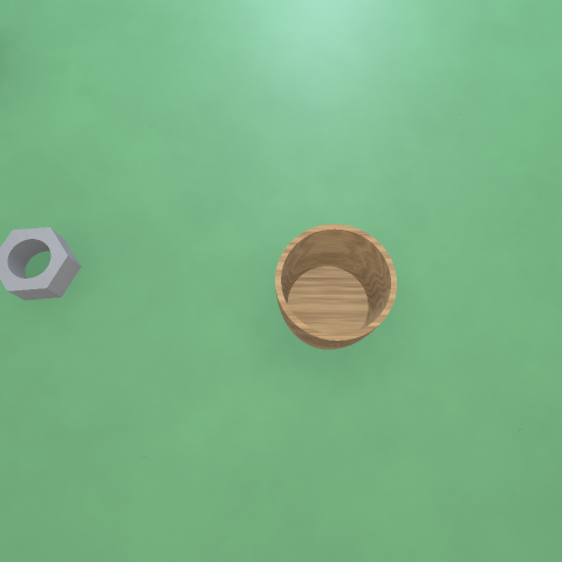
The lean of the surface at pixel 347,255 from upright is 5°.
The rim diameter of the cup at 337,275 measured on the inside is 5.7 centimeters.
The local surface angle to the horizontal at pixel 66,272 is 89°.
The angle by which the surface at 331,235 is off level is 89°.
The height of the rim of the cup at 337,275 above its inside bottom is 5.0 centimeters.
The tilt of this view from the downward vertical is 17°.
